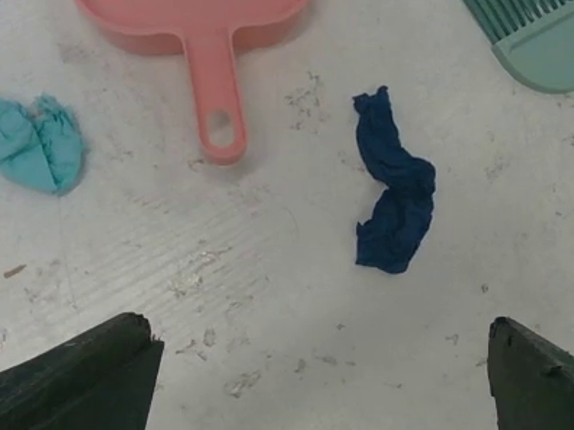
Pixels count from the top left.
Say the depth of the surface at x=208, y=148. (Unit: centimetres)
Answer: Around 34 centimetres.
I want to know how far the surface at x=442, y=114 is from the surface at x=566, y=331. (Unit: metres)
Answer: Around 0.16 metres.
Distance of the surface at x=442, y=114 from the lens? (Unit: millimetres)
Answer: Around 398 millimetres.
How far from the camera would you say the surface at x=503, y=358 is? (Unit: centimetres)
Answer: Around 13 centimetres.
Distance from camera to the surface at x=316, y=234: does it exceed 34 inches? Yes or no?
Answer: No.
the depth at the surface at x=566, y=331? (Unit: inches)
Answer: Around 15 inches.
